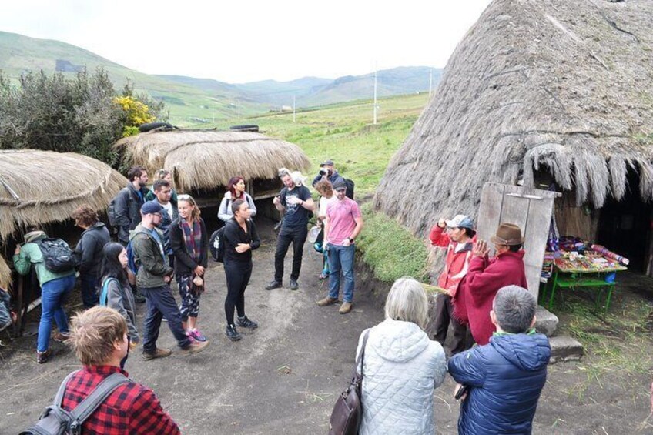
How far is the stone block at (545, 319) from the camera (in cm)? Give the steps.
Edge pixels: (538, 305), (552, 336)
True size ≈ 41.3 cm
Apparent size = √((552 − 538)² + (336 − 305)²) = 34 px
Focal length ≈ 430 px
Distance = focal length × true size ÷ apparent size = 430 × 41.3 ÷ 34 = 522.3 cm
